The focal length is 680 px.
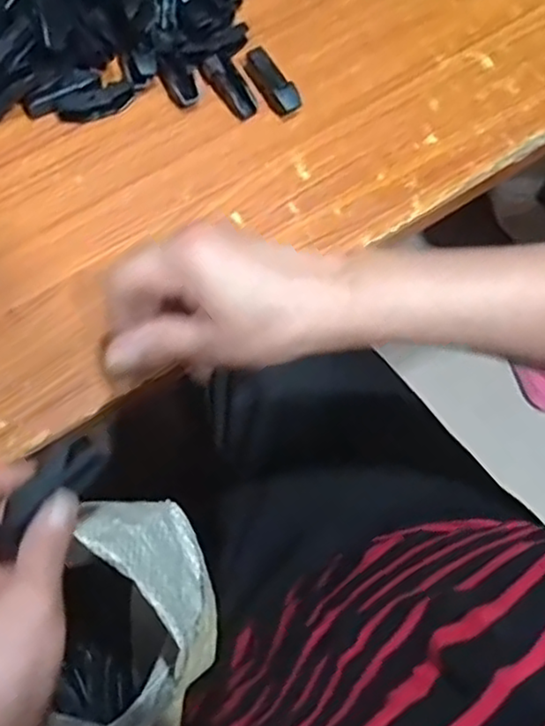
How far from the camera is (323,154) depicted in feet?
1.536

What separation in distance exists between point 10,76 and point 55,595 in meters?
0.333

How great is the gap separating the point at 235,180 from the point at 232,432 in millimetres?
195

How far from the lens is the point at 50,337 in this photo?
0.404 metres

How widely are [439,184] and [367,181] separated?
0.154 ft

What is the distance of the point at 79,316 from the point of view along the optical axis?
40.7cm

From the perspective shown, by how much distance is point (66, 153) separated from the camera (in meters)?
0.445

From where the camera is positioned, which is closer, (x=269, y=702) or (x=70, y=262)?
(x=269, y=702)

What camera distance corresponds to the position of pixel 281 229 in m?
0.447

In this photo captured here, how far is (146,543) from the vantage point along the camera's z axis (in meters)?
0.427

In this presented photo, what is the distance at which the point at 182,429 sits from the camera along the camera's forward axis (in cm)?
72.0

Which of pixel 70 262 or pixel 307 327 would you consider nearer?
pixel 307 327

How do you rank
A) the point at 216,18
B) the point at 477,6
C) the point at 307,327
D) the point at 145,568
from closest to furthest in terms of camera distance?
1. the point at 307,327
2. the point at 145,568
3. the point at 216,18
4. the point at 477,6

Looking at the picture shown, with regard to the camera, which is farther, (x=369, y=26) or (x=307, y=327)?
(x=369, y=26)

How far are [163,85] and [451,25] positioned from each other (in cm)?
21.1

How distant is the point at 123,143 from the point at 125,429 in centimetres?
32.9

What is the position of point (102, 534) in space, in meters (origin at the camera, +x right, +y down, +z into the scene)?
(-0.107, 0.108, 0.412)

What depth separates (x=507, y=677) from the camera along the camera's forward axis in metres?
0.240

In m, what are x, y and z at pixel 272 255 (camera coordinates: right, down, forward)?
(-0.001, -0.051, 0.328)

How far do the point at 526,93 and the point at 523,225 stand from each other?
0.596 meters

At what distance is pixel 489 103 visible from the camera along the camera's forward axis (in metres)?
0.489

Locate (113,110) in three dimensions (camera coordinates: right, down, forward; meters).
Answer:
(-0.110, -0.171, 0.456)

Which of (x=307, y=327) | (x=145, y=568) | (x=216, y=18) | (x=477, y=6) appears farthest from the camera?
(x=477, y=6)
